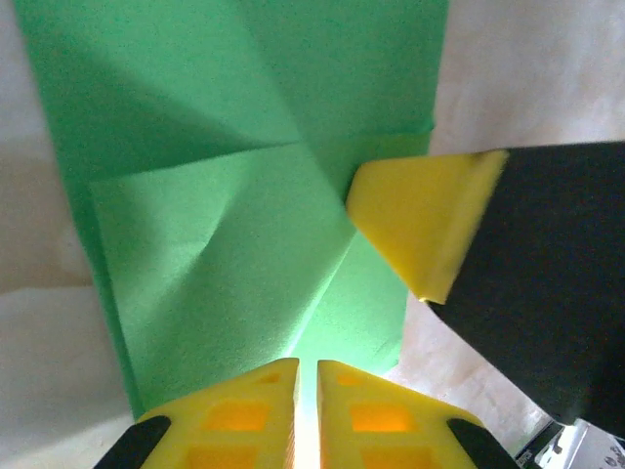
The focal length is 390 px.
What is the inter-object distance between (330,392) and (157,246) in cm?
4.5

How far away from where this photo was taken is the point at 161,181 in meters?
0.074

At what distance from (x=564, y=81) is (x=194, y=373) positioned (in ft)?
0.586

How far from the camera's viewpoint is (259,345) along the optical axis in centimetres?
10.6

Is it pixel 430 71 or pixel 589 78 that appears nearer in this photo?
pixel 430 71

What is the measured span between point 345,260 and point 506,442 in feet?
1.016

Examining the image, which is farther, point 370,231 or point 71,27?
point 370,231

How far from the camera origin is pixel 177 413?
65 mm

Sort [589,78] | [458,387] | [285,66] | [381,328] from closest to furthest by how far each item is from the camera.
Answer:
[285,66]
[381,328]
[589,78]
[458,387]

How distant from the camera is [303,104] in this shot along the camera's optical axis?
87 mm

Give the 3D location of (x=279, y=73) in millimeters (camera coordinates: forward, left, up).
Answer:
(81, 6, 35)

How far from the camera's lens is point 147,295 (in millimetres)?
81

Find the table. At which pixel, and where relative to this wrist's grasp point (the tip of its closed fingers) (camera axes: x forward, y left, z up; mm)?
(39, 371), offset (-21, 52, 8)

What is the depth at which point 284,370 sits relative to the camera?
82mm

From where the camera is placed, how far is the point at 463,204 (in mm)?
75

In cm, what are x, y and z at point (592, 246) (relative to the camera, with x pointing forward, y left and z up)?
(6.6, -5.0, -0.2)

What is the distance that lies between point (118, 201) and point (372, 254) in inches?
3.01

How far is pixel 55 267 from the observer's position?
68 millimetres
